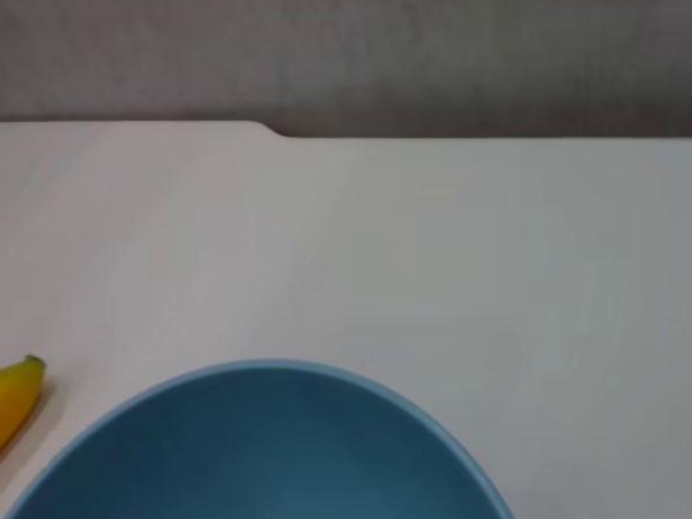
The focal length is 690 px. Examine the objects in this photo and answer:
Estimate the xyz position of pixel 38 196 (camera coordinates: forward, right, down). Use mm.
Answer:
(593, -259, -53)

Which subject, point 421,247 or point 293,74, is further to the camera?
point 293,74

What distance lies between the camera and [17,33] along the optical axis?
0.656 metres

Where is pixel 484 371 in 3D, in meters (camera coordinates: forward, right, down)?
(0.360, 0.072, 0.058)

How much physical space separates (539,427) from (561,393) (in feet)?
0.075

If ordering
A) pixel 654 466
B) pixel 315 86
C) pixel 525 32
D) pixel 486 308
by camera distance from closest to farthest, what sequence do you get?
pixel 654 466
pixel 486 308
pixel 525 32
pixel 315 86

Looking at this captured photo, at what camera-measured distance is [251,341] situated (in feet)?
1.350

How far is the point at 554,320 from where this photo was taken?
375mm

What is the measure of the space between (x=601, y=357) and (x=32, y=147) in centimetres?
55.2

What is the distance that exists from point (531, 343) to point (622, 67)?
9.10 inches

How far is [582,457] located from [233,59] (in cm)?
43.0

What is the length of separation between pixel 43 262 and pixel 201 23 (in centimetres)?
22.8

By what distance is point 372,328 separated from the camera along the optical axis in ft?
1.301

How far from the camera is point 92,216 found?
1.809 ft

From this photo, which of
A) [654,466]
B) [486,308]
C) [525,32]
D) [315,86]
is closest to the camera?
[654,466]

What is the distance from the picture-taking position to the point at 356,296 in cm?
41.9

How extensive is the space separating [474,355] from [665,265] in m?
0.120

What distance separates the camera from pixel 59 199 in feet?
1.911

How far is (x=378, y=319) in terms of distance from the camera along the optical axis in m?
0.401

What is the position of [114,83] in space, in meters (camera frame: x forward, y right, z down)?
(0.663, -0.218, -0.166)

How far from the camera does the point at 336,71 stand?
567mm

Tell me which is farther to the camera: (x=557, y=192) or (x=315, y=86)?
(x=315, y=86)

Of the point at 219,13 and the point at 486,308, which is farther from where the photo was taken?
the point at 219,13
